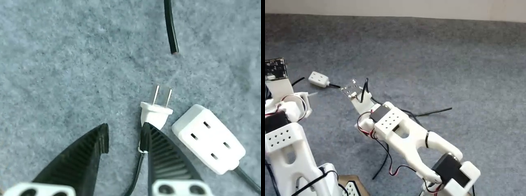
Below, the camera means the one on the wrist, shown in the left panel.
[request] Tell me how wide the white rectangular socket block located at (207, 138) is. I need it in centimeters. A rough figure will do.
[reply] My estimate is 3 centimeters.
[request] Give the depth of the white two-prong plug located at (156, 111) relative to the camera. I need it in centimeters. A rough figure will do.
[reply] The camera is 15 centimeters from the white two-prong plug located at (156, 111).
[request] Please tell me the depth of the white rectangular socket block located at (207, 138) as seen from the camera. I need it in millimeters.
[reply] About 139 millimeters from the camera.
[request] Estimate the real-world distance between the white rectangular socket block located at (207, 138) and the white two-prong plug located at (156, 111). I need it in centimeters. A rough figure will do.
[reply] approx 4 centimeters
